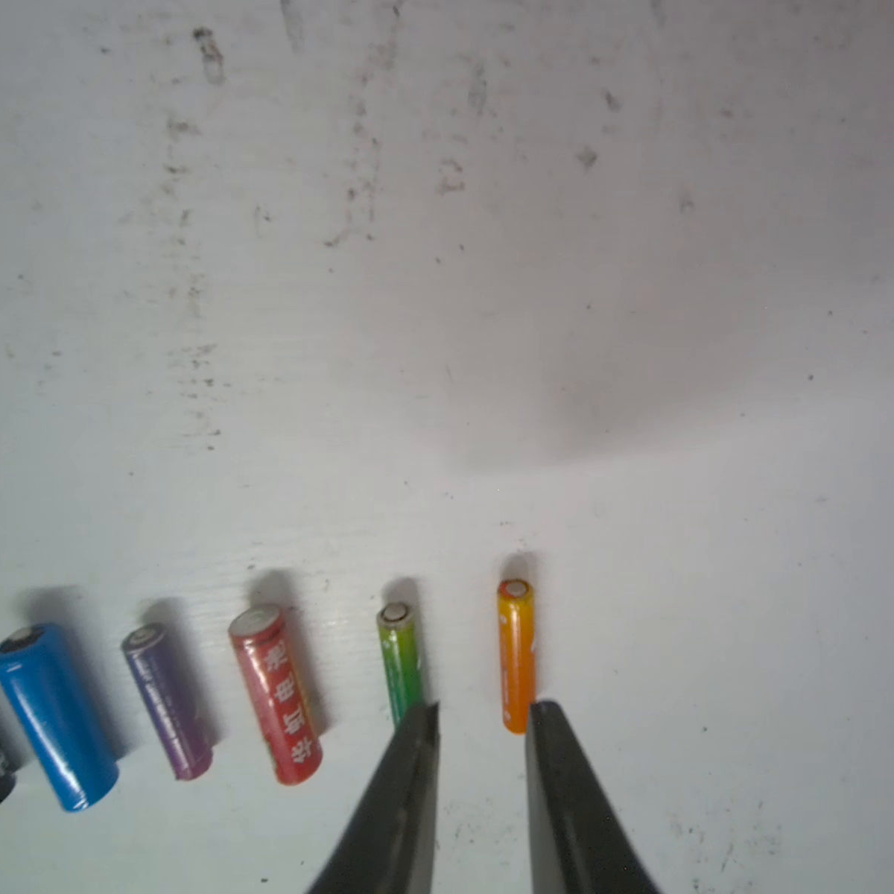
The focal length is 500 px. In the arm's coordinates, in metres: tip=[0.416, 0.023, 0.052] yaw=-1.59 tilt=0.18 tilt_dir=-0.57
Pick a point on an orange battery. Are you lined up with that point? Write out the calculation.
Orange battery: at (516, 658)
Spot straight below the gripper: (456, 586)
Gap right in the image ≈ 0.016 m
Gap up in the image ≈ -0.018 m
Image right, in the arm's axes = (cos(yaw), sin(yaw)) = (cos(-1.59), sin(-1.59)) = (-0.019, -1.000)
Image up, in the arm's axes = (-sin(yaw), cos(yaw)) = (1.000, -0.019)
Move = gap right · image right + gap up · image up = 0.016 · (-0.019, -1.000) + (-0.018) · (1.000, -0.019) = (-0.018, -0.016) m
Goal = tip + move = (0.416, 0.023) + (-0.018, -0.016) = (0.398, 0.007) m
Distance to move = √((-0.018)² + (-0.016)²) = 0.024 m
Lined up (within 0.02 m)? 0.024 ≥ 0.02, so no
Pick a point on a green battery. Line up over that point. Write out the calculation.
Green battery: at (401, 658)
Spot straight below the gripper: (456, 586)
Gap right in the image ≈ -0.016 m
Gap up in the image ≈ -0.014 m
Image right, in the arm's axes = (cos(yaw), sin(yaw)) = (cos(-1.59), sin(-1.59)) = (-0.019, -1.000)
Image up, in the arm's axes = (-sin(yaw), cos(yaw)) = (1.000, -0.019)
Move = gap right · image right + gap up · image up = -0.016 · (-0.019, -1.000) + (-0.014) · (1.000, -0.019) = (-0.014, 0.016) m
Goal = tip + move = (0.416, 0.023) + (-0.014, 0.016) = (0.402, 0.039) m
Distance to move = √((-0.014)² + 0.016²) = 0.021 m
Lined up before the move (within 0.02 m)? 0.021 ≥ 0.02, so no
